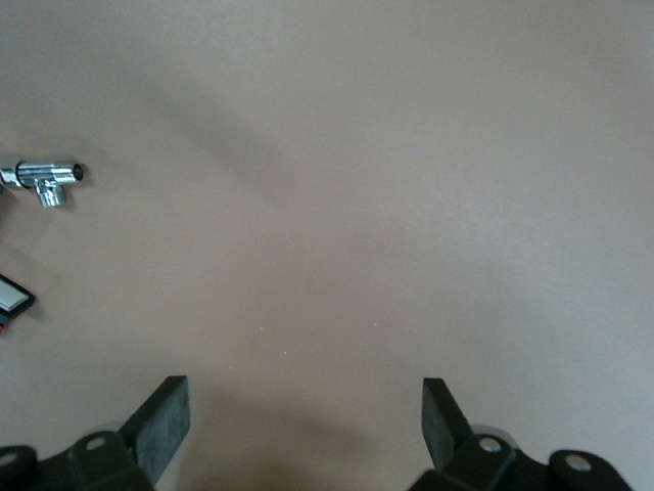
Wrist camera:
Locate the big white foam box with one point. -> not in view
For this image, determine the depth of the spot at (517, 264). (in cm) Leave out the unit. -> 37.4
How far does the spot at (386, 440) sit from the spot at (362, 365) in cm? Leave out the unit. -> 10.2
